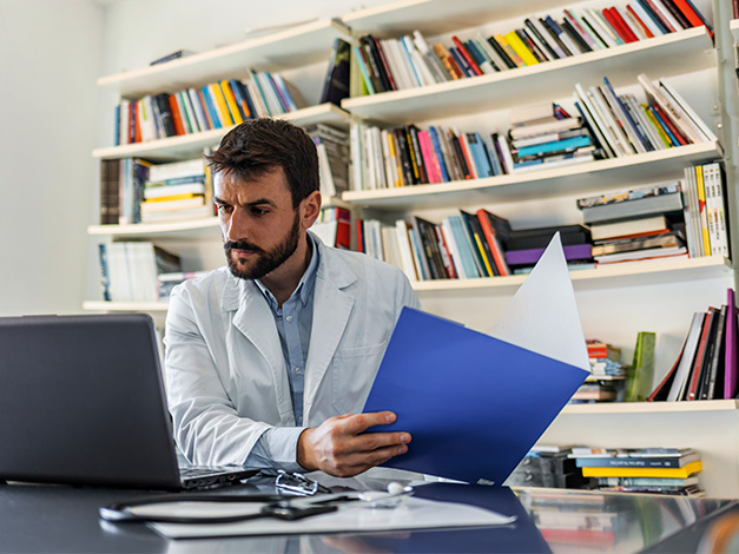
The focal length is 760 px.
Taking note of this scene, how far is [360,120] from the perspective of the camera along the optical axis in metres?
2.78

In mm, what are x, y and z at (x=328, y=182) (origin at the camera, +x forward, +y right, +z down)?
(2673, -146, -335)

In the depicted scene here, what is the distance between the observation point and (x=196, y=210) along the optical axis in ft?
9.71

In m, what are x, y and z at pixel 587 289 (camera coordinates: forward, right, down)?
(2.46, 0.70, 0.04)

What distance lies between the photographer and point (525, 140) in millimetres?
2402

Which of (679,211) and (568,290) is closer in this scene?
(568,290)

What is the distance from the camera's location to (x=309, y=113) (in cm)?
270

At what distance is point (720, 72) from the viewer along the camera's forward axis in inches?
87.9

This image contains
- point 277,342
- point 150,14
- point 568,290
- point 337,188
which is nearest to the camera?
point 568,290

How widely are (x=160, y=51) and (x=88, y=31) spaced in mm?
391

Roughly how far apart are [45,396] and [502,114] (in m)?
2.12

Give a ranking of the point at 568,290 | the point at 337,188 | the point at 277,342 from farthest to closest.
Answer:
the point at 337,188, the point at 277,342, the point at 568,290

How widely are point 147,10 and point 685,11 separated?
2.40 m

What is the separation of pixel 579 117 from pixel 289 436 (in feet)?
5.32

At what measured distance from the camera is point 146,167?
318cm

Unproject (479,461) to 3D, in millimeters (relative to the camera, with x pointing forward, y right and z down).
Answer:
(960, 138, 232)

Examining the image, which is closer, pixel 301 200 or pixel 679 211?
pixel 301 200

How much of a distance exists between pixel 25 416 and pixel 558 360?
635 mm

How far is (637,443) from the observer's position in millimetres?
2363

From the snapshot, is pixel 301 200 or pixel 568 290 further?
pixel 301 200

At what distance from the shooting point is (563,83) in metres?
2.47

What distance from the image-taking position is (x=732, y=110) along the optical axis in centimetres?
223

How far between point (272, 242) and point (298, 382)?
28 cm
